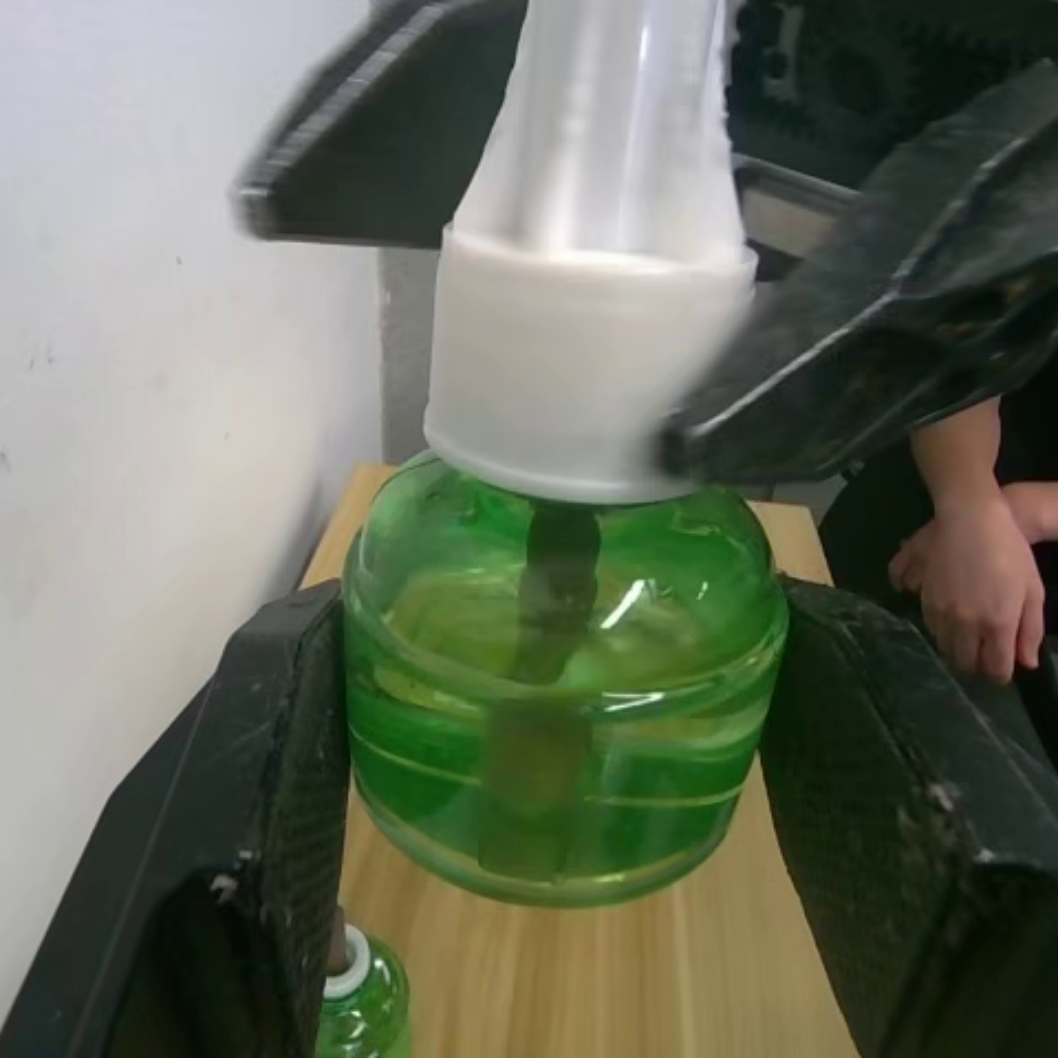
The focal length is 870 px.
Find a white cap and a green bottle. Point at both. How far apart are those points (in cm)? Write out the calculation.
White cap: pixel (598, 265), depth ≈ 6.1 cm
Green bottle: pixel (563, 662), depth ≈ 7.1 cm
Difference across the image ≈ 2.9 cm
Depth difference = 7.1 - 6.1 = 1.0 cm
Total distance = √(difference across the image² + depth difference²) = √(2.9² + 1.0²) = 3.1 cm
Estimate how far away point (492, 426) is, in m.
0.068
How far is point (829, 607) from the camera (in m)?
0.078
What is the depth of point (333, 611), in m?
0.084
